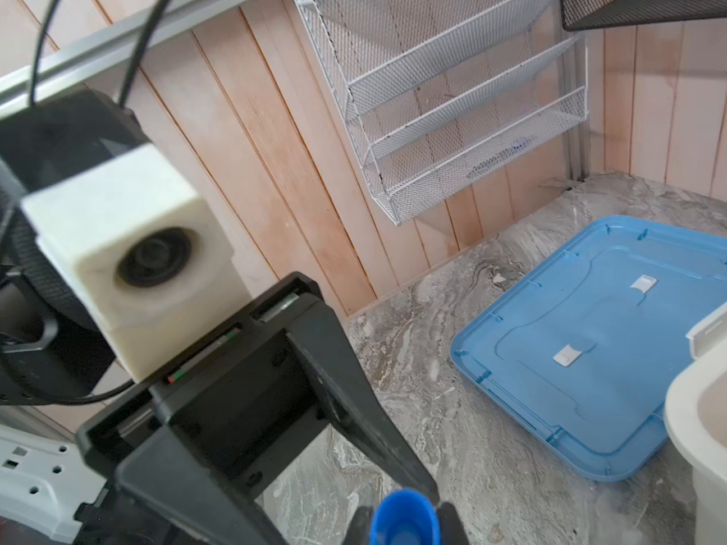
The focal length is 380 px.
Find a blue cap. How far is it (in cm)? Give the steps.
Position in the image: (403, 533)
Endpoints: (369, 537), (439, 537)
Size in pixels = 439 − 369 = 70 px
Physical size ≈ 1.4 cm
Depth = focal length × physical size / size in pixels = 380 × 1.4 / 70 = 7.6 cm
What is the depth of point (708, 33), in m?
0.455
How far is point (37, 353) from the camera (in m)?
0.177
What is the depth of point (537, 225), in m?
0.639
